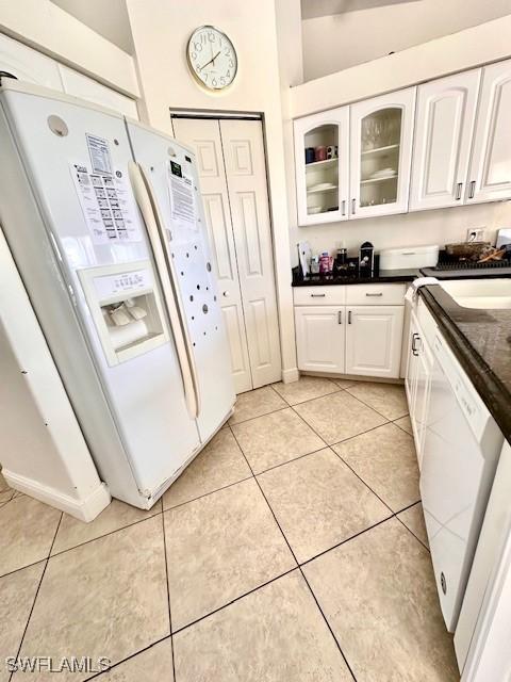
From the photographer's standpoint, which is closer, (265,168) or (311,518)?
(311,518)

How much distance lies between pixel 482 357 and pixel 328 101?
7.11ft

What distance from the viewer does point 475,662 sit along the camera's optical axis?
67 cm

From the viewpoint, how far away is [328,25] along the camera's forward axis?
2.22 m

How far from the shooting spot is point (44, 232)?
97 cm

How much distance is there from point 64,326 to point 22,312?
19 centimetres

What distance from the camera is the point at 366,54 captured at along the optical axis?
2.22m

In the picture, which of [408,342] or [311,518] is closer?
[311,518]

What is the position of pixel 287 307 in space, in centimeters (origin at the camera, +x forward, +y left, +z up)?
(230, -27, 28)

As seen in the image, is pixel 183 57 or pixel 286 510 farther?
pixel 183 57

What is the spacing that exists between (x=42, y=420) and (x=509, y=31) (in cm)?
323

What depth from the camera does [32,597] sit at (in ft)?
3.66

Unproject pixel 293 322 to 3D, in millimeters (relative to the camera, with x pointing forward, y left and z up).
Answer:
(2357, -317, 157)

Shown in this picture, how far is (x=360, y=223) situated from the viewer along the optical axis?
2.46m

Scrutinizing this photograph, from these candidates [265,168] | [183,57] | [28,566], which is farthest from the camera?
[265,168]

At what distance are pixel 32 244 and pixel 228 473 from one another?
4.69 ft

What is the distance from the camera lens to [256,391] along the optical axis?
2447 mm

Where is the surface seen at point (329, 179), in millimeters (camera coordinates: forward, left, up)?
(2318, -611, 1332)

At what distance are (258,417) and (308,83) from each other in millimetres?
2435

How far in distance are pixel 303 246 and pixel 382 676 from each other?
2433mm

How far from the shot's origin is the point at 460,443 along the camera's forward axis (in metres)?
0.75

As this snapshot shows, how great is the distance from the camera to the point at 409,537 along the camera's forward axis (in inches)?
46.9

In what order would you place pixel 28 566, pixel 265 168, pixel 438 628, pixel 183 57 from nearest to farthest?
pixel 438 628 < pixel 28 566 < pixel 183 57 < pixel 265 168
